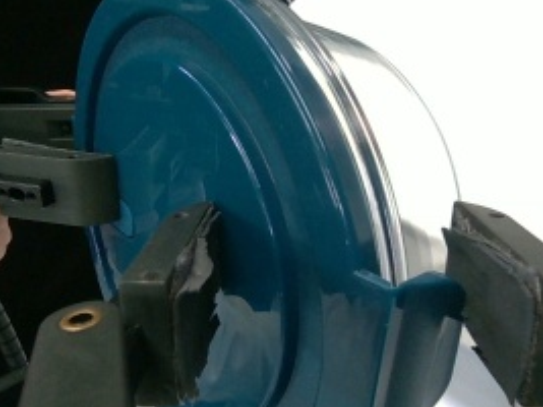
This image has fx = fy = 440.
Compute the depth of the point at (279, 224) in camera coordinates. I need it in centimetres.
8.4 cm
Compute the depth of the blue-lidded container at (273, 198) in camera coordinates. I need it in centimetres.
8.5 cm
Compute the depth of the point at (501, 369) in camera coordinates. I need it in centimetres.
7.3 cm
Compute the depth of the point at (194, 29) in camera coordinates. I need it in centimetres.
9.6 cm
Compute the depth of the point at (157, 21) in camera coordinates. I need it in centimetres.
10.7 cm
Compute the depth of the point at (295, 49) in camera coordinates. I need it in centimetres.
8.0 cm
